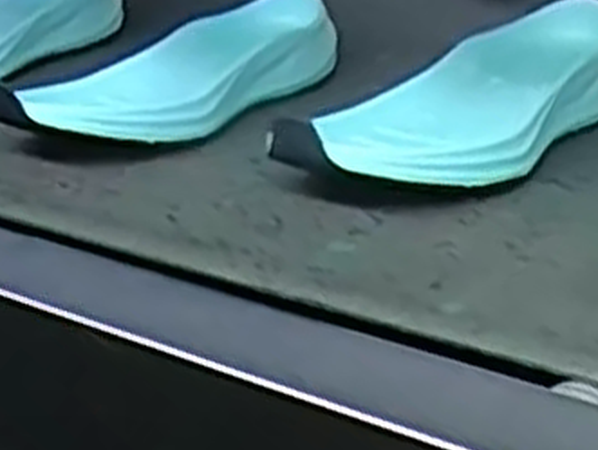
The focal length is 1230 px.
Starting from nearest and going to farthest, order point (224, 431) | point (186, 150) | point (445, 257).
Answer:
point (445, 257) → point (186, 150) → point (224, 431)

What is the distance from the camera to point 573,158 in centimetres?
54.6

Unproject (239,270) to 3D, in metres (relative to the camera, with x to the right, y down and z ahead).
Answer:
(-0.022, 0.016, 0.446)

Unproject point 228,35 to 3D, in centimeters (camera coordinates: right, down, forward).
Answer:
(-3.7, -9.9, 63.9)

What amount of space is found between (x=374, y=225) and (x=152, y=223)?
0.090 meters

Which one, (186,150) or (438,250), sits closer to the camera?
(438,250)

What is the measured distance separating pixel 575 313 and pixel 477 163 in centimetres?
11.6

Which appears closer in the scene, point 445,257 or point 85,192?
point 445,257

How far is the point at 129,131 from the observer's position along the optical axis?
0.576 metres

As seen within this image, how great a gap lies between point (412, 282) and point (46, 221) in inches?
6.43

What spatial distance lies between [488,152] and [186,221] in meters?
0.126

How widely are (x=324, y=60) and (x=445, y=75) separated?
107 millimetres

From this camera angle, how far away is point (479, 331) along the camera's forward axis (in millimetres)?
393

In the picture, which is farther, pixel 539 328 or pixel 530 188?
pixel 530 188

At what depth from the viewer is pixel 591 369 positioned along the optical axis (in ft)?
1.213

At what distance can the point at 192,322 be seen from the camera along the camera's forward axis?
40.3 centimetres

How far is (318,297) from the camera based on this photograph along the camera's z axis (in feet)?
1.399

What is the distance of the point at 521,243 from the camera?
0.455m

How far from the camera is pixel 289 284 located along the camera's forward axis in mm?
435

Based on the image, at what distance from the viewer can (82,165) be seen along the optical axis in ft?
1.859

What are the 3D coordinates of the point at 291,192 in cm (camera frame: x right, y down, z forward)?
(-0.3, -1.4, 51.8)

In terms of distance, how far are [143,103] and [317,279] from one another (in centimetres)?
19.6

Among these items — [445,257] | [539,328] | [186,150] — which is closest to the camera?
[539,328]
